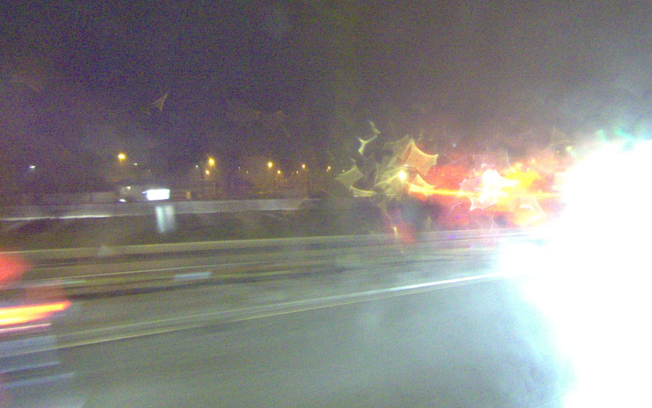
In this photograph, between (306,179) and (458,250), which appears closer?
(458,250)

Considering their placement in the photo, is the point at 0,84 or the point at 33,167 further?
the point at 33,167

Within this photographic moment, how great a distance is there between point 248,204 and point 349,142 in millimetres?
4253

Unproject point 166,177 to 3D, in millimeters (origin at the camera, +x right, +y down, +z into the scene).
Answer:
(-3869, -614, 9439)

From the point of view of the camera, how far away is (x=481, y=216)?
15908 mm

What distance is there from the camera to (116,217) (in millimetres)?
9960

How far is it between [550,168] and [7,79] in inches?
950

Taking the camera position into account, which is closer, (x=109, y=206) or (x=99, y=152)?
(x=99, y=152)

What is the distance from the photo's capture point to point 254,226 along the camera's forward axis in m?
10.1

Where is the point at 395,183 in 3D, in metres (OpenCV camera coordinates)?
(2.40, -0.67, 13.39)

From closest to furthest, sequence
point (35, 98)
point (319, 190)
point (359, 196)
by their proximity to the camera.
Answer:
point (35, 98) → point (359, 196) → point (319, 190)

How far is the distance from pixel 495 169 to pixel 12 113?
71.4ft

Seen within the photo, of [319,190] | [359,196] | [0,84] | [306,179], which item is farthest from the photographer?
[306,179]

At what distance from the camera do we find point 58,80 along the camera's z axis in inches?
413

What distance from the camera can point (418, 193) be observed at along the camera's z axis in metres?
13.7

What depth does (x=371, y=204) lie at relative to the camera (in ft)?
41.2

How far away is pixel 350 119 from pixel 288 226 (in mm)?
4134

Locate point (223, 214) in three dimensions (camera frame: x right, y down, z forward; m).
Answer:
(-2.54, 0.24, 9.60)

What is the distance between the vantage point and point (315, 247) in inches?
241

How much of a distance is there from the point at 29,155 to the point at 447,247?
35.0 feet

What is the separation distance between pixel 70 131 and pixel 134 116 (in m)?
1.74

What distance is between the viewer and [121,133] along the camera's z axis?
36.9 feet

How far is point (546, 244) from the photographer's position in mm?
11236
